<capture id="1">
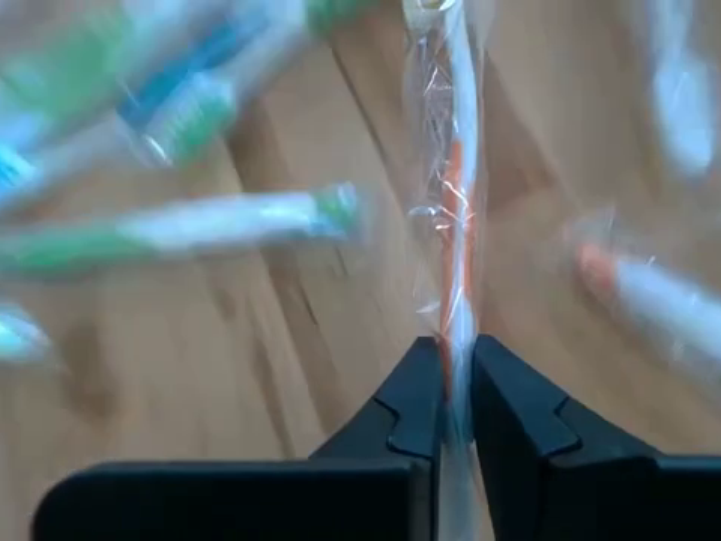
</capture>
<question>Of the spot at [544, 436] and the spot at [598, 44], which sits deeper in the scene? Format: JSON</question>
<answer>{"value": "spot at [598, 44]"}</answer>
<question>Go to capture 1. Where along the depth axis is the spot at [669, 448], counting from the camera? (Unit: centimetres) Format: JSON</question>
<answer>{"value_cm": 10.8}</answer>
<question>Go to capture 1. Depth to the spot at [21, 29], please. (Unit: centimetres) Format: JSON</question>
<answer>{"value_cm": 20.1}</answer>
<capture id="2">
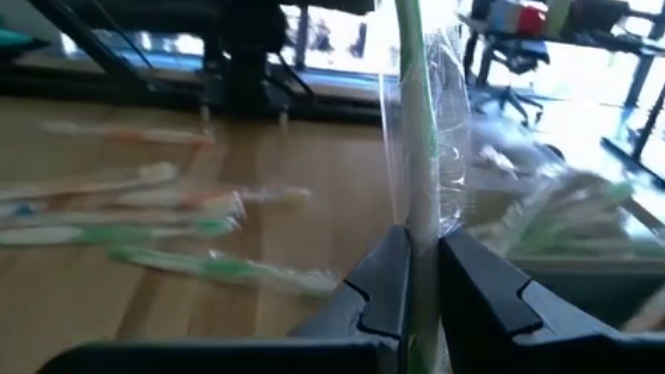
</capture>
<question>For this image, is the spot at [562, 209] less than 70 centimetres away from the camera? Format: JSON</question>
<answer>{"value": true}</answer>
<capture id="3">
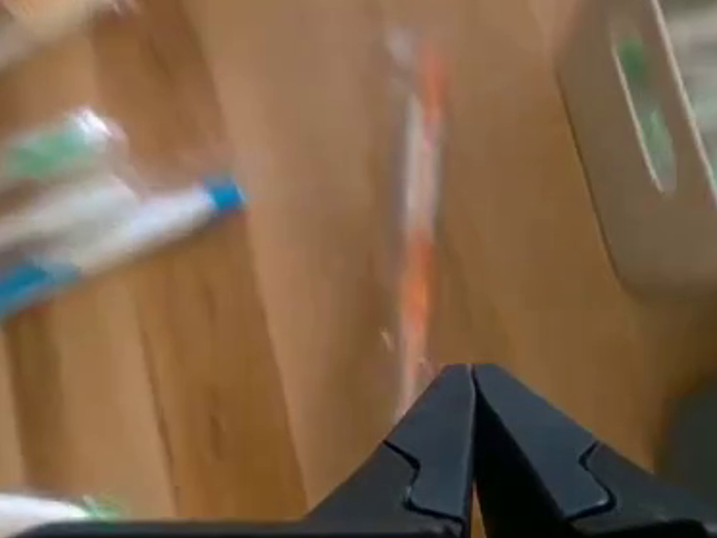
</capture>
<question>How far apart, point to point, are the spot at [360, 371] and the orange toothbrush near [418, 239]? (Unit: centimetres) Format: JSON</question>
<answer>{"value_cm": 5.5}</answer>
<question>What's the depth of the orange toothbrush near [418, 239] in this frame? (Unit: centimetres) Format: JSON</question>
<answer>{"value_cm": 23.9}</answer>
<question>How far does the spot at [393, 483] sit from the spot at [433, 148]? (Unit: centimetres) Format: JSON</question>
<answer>{"value_cm": 19.7}</answer>
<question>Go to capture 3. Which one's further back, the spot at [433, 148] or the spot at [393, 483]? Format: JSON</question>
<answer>{"value": "spot at [433, 148]"}</answer>
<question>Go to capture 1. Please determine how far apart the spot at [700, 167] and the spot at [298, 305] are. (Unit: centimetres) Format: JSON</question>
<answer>{"value_cm": 11.7}</answer>
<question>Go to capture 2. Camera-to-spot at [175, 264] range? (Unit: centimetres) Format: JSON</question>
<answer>{"value_cm": 37.3}</answer>
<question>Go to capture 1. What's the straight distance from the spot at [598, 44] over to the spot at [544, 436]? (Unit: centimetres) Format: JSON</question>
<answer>{"value_cm": 12.7}</answer>
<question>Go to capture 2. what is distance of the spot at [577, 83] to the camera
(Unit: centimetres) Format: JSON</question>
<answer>{"value_cm": 373.3}</answer>
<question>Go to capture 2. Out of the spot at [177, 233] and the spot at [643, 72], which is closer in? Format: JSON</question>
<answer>{"value": "spot at [177, 233]"}</answer>
